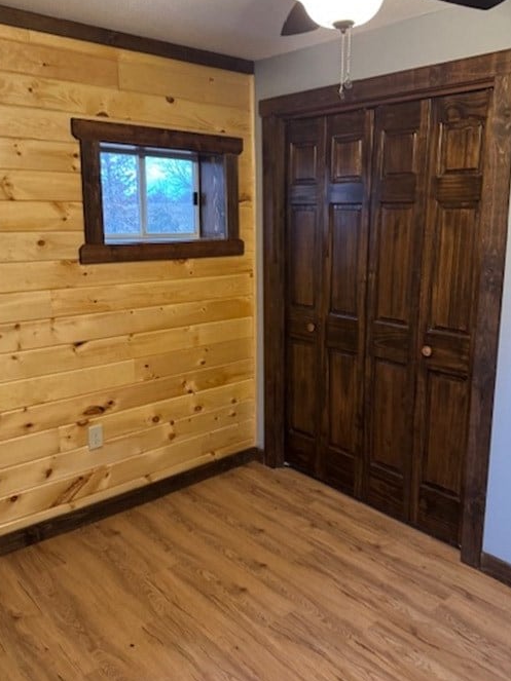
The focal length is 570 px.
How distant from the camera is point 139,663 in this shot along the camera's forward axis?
2.01m

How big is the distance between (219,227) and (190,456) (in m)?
1.31

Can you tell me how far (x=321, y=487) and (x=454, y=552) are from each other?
2.71ft

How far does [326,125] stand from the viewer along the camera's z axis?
2816 millimetres

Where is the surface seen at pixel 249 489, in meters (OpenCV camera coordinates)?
(-0.03, 0.83, 3.20)

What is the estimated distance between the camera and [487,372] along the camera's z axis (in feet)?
7.54

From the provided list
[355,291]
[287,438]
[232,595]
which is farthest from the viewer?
[287,438]

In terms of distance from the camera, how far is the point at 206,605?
7.52 feet

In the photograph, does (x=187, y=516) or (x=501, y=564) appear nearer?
(x=501, y=564)

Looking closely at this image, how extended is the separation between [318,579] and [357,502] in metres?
0.68

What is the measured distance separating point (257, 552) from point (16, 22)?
8.24 feet

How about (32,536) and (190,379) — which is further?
(190,379)

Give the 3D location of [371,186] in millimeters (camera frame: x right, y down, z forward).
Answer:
(556, -739, 2663)

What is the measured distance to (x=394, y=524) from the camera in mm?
2831

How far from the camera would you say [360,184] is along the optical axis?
271 centimetres

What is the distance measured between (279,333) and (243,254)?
50 centimetres

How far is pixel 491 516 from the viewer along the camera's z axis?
2396mm

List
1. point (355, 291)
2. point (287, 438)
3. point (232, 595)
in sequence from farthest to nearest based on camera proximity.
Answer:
point (287, 438), point (355, 291), point (232, 595)

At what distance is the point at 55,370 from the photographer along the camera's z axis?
2.62 m

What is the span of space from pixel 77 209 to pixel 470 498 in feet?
7.09

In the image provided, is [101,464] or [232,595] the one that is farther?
[101,464]

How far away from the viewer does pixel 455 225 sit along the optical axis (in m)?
2.37

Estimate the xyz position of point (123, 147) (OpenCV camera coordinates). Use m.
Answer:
(-0.65, -0.96, 2.78)
